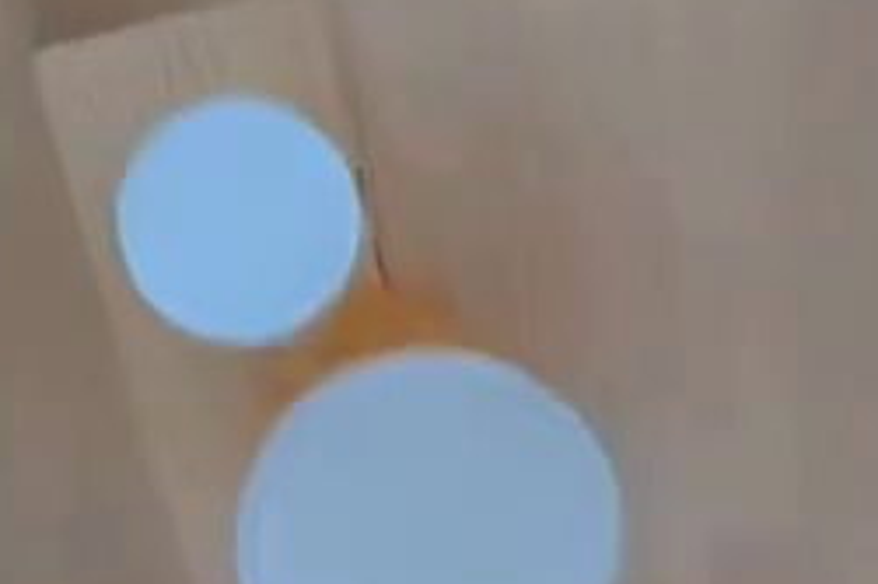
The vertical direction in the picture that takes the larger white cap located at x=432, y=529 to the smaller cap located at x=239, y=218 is up.
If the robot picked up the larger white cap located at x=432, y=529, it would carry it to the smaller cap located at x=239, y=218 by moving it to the left in the frame.
